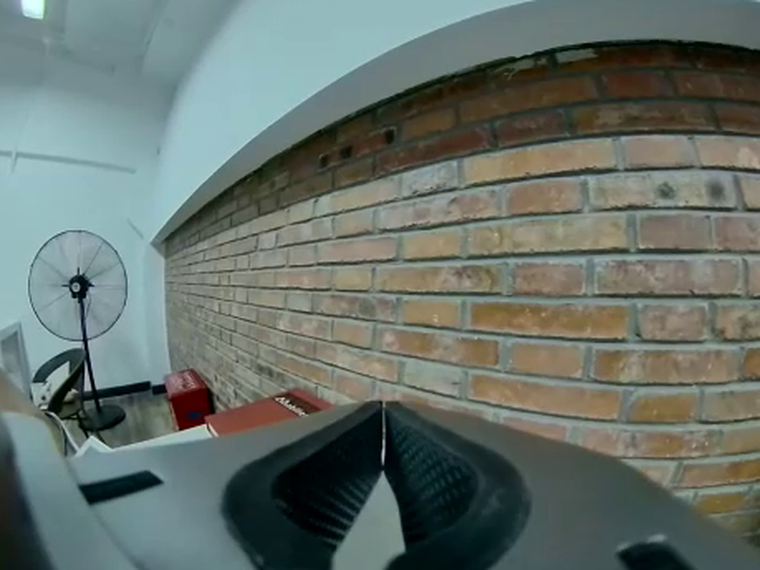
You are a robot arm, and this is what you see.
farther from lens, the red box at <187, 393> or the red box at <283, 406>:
red box at <187, 393>
